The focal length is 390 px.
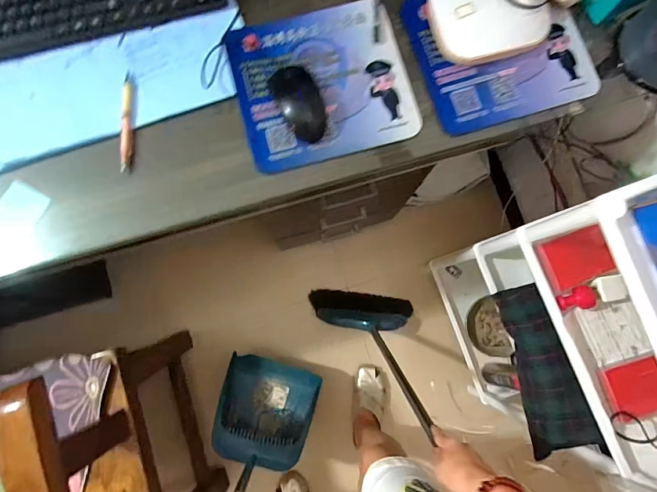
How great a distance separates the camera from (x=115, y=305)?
1286mm

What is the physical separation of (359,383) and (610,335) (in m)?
0.736

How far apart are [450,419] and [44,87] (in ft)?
4.257

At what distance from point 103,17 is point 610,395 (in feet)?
3.146

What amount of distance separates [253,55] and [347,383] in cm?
100.9

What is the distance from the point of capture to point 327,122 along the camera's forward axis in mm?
541

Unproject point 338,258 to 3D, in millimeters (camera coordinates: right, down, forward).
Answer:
(32, 41, 1285)

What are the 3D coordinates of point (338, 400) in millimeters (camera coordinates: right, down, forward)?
(33, 496, 1248)

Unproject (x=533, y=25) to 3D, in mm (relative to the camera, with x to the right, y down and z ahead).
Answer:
(290, -312, 549)

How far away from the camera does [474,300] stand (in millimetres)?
1226

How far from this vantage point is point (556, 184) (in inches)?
38.60

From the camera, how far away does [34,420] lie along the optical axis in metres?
0.536

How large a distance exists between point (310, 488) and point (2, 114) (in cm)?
120.5

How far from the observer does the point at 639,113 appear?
0.762 m

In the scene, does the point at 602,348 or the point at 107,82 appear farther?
the point at 602,348

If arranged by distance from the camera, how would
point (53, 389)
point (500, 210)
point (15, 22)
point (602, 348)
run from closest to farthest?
point (15, 22)
point (602, 348)
point (53, 389)
point (500, 210)

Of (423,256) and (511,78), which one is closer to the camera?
(511,78)

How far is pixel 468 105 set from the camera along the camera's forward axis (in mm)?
553

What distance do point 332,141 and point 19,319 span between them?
4.029ft

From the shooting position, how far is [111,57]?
54.7cm

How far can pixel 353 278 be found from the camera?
130.4 centimetres

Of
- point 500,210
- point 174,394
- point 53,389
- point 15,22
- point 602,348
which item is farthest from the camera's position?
point 500,210

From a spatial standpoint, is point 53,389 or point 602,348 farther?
point 53,389
